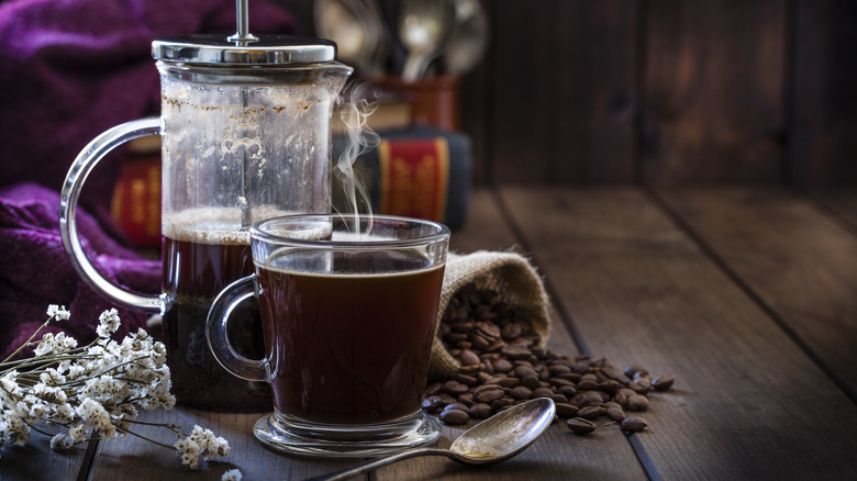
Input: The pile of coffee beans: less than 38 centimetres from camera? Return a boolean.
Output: false
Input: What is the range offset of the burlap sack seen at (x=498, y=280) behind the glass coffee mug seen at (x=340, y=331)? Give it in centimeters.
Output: 16.3 centimetres
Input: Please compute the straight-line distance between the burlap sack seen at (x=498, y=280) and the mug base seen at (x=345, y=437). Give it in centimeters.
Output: 18.0 centimetres
